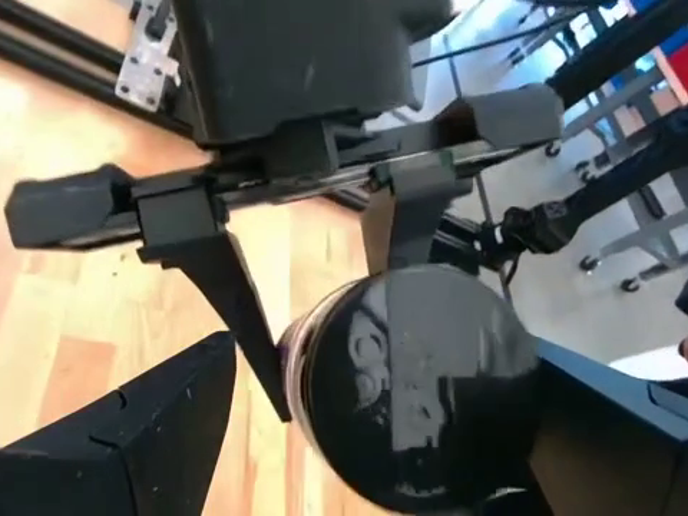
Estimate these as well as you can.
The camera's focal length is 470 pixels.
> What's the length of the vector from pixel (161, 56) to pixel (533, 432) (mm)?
632
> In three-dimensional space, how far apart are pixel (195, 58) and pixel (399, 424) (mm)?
84
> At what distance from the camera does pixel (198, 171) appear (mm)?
149
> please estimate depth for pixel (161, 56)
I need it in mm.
581
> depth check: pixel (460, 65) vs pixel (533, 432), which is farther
pixel (460, 65)
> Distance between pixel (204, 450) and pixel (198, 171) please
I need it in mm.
94
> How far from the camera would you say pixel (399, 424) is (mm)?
83
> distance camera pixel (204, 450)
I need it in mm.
85
